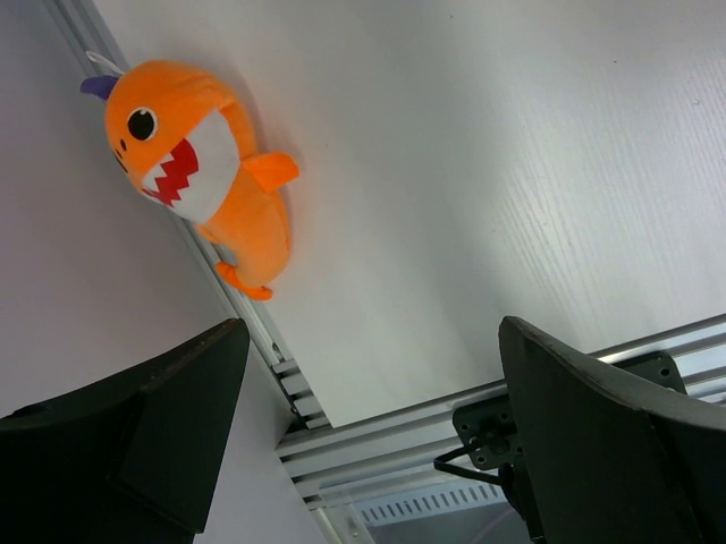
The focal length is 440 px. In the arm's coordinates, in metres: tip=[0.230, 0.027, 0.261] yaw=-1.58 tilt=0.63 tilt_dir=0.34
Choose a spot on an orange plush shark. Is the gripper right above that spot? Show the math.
Orange plush shark: pixel (179, 133)
Spot straight below the gripper: (444, 215)
Error right in the image ≈ -0.176 m
Error up in the image ≈ 0.068 m
Image right, in the arm's axes = (cos(yaw), sin(yaw)) = (cos(-1.58), sin(-1.58)) = (-0.009, -1.000)
Image up, in the arm's axes = (-sin(yaw), cos(yaw)) = (1.000, -0.009)
Move = error right · image right + error up · image up = -0.176 · (-0.009, -1.000) + 0.068 · (1.000, -0.009) = (0.070, 0.175) m
Target = tip + move = (0.230, 0.027) + (0.070, 0.175) = (0.300, 0.202) m
Length of the move = √(0.070² + 0.175²) = 0.188 m
Lined up (within 0.02 m)? 0.188 ≥ 0.02, so no
